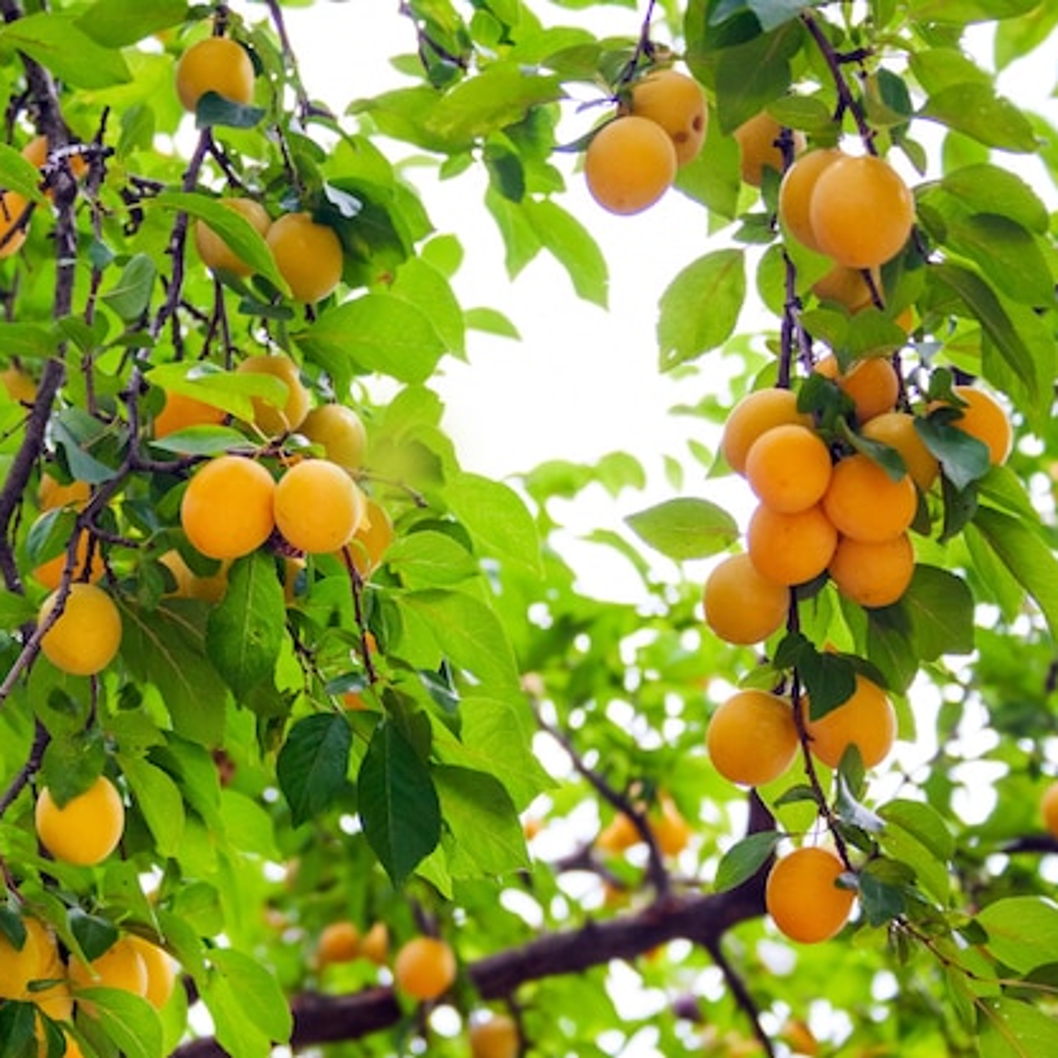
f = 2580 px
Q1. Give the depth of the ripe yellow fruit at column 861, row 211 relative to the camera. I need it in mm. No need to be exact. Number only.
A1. 721

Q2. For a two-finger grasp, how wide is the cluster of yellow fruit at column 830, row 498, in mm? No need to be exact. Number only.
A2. 70

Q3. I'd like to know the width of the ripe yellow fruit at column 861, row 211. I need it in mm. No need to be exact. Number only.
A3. 31

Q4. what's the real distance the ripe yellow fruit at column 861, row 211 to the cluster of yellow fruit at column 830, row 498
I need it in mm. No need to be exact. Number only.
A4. 81

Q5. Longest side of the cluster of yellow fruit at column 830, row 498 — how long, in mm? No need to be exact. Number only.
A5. 98

